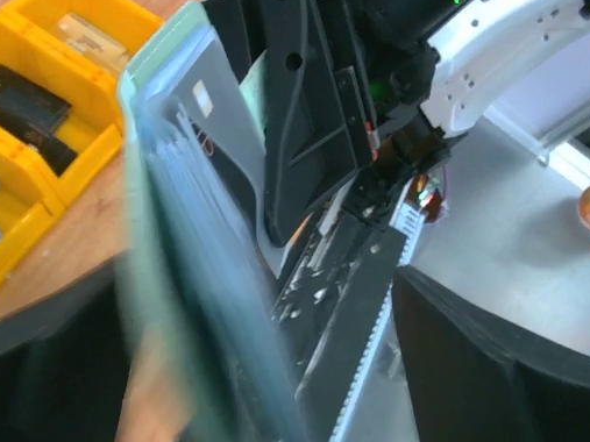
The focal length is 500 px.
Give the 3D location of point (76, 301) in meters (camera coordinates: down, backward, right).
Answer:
(0.018, -0.109, -0.049)

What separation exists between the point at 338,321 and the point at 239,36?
1.417 feet

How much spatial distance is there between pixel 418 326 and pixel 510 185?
2.564 feet

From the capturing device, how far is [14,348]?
0.269ft

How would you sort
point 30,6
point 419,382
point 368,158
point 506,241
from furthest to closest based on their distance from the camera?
point 506,241 > point 30,6 > point 368,158 > point 419,382

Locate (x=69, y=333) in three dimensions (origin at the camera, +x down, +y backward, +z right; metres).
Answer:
(0.024, -0.105, -0.048)

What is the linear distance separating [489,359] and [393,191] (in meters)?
0.641

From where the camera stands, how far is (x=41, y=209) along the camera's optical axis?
0.468 meters

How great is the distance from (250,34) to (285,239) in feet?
0.323

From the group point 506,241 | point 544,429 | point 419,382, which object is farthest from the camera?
point 506,241

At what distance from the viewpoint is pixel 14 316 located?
0.096 m

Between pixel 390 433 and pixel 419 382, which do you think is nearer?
pixel 419 382

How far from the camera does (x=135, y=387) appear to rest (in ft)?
1.578

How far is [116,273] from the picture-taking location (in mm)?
139

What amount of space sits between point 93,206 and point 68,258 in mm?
65

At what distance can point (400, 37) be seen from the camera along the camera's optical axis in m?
0.295

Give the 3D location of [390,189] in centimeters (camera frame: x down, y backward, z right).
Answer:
(-4.6, -71.8, 13.4)

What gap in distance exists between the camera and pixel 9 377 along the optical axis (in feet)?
0.265

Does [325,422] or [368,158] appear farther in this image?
[325,422]

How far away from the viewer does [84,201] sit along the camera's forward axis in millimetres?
532

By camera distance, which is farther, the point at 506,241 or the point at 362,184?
the point at 506,241

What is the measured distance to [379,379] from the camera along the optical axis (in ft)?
1.951

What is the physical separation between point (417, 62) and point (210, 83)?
20.0 centimetres
